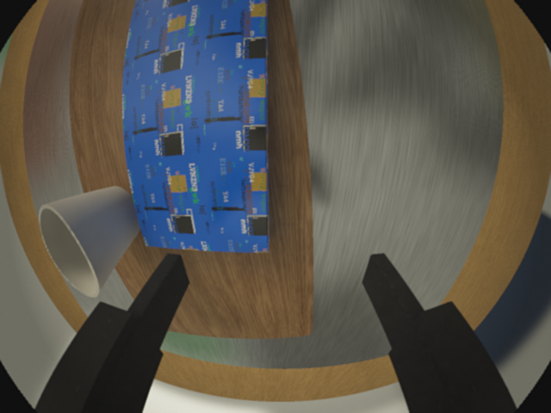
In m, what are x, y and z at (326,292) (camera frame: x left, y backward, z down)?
(-0.056, -0.194, 0.094)

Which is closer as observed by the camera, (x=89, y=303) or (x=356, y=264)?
(x=356, y=264)

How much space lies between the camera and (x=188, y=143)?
11.5 centimetres

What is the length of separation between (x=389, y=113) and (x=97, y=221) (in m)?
0.237

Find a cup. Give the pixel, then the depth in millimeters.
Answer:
(95, 233), 93 millimeters

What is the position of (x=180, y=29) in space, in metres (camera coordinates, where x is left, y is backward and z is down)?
(0.065, -0.083, -0.121)

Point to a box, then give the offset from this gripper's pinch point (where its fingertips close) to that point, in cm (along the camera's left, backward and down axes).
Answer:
(198,123), offset (4.9, -0.9, -8.9)

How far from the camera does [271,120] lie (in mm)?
130

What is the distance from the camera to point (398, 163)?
0.466 ft

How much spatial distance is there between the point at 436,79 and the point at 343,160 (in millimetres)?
130

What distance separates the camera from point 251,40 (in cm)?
9.0

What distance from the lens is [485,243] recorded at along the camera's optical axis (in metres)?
1.090

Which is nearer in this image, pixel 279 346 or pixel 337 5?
pixel 337 5

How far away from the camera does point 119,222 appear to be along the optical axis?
0.123 metres

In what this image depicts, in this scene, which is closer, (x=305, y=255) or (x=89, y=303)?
(x=305, y=255)

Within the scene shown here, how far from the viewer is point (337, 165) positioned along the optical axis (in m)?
0.144

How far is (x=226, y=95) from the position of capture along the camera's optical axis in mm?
104

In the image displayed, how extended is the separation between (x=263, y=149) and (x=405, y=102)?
0.418 ft

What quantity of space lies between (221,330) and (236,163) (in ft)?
0.741
